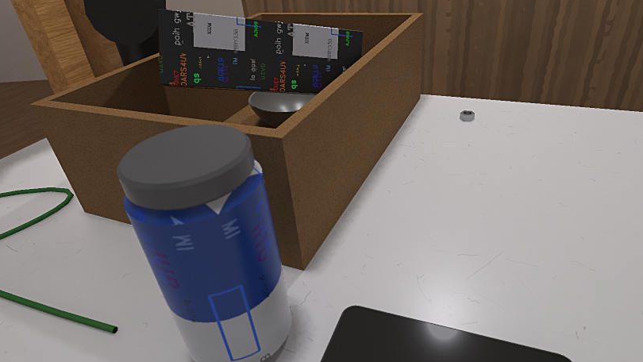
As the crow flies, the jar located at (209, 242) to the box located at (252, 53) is 27.4 cm.
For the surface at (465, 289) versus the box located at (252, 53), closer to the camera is the surface at (465, 289).
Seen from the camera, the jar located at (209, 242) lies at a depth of 20.5 cm.
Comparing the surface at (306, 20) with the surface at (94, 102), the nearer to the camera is the surface at (94, 102).
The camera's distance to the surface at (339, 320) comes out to 28.3 cm.
